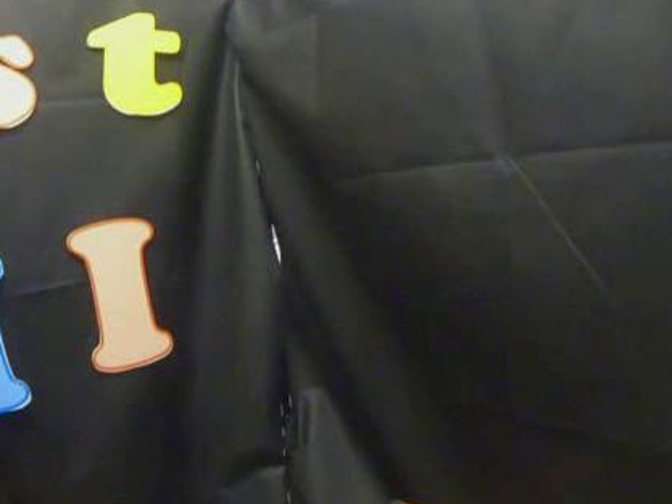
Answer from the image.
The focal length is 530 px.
Q1. Along the viewing direction, how far away is pixel (x=427, y=337)?
A1. Approx. 73.3 centimetres.

Q2. If you stretched a string from pixel (x=489, y=231) straight to pixel (x=261, y=282), how long would it be?
A2. Approx. 46.0 centimetres.

Q3. Which is nearer to us in this shot, pixel (x=142, y=235) or pixel (x=658, y=50)?
A3. Pixel (x=658, y=50).

Q4. Pixel (x=489, y=231) — depth?
A4. Approx. 63.3 centimetres.

Q5. How far is pixel (x=142, y=235) located from pixel (x=427, y=337)?
A5. Approx. 52.1 centimetres.

